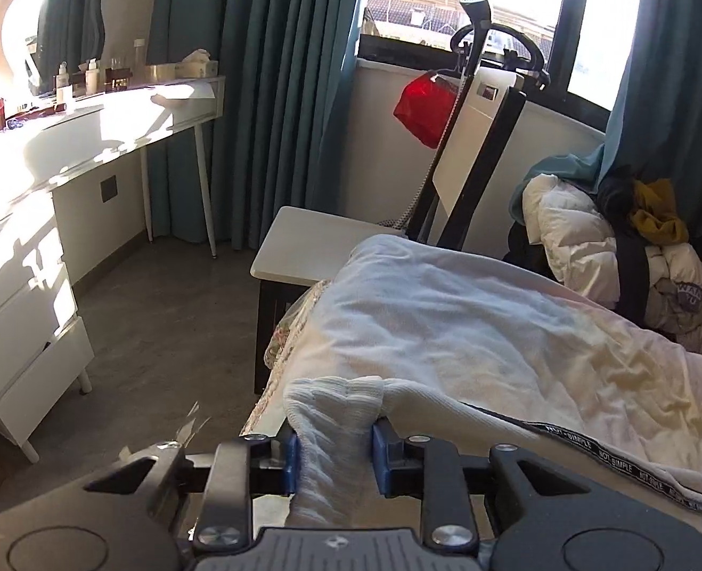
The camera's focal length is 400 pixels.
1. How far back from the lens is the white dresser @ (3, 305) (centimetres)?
Somewhere near 61.6 cm.
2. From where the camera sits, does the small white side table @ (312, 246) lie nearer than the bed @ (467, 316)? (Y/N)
N
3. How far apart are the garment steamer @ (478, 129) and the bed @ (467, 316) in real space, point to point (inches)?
~21.3 in
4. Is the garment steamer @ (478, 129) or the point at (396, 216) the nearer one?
The garment steamer @ (478, 129) sits closer.
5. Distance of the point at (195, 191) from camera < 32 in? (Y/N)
N
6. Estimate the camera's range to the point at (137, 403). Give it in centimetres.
The point at (137, 403) sits about 104.6 cm away.
